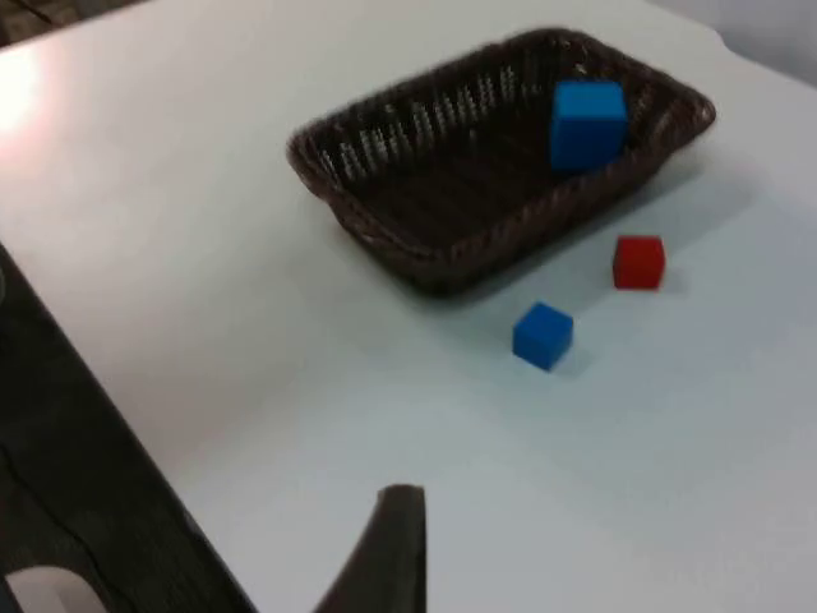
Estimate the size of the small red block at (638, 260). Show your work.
Physical size ≈ 3.7 cm
Opposite edges: (638, 236), (638, 289)
Apparent size = 289 − 236 = 53 px
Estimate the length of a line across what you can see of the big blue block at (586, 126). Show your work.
Physical size ≈ 5.6 cm
Opposite edges: (552, 126), (627, 126)
Apparent size = 627 − 552 = 75 px
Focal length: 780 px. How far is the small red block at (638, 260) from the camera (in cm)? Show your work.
Depth = focal length × physical size ÷ apparent size = 780 × 3.7 ÷ 53 = 54.5 cm
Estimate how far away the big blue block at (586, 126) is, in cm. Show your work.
Depth = focal length × physical size ÷ apparent size = 780 × 5.6 ÷ 75 = 58.2 cm
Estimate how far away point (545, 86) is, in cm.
69.1
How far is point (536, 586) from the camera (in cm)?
40.5
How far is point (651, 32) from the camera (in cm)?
80.9
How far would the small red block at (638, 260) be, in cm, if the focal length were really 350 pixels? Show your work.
Depth = focal length × physical size ÷ apparent size = 350 × 3.7 ÷ 53 = 24.4 cm
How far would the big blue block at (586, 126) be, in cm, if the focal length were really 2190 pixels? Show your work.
Depth = focal length × physical size ÷ apparent size = 2190 × 5.6 ÷ 75 = 163.5 cm
